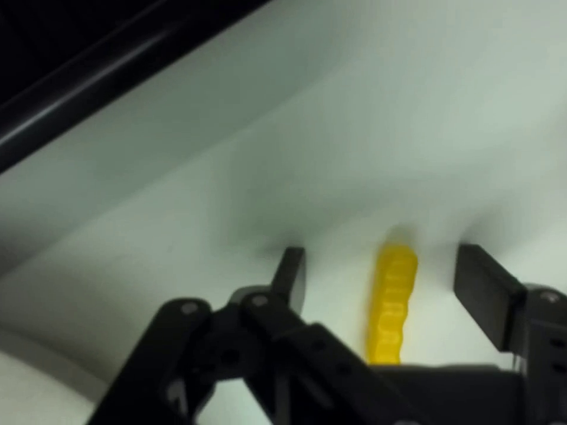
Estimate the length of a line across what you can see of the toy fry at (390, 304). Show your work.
True span ~ 1.4 cm
Edge pixels: (370, 301), (408, 308)
Apparent span = sqrt((408 - 370)**2 + (308 - 301)**2) = 39 px
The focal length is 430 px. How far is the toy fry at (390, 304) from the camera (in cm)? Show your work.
Depth = focal length * true span / apparent span = 430 * 1.4 / 39 = 15.4 cm
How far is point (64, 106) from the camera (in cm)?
12.3
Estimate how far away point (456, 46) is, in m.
0.144
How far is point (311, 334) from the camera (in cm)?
9.8
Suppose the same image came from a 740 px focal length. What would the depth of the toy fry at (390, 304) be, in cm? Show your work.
Depth = focal length * true span / apparent span = 740 * 1.4 / 39 = 26.6 cm
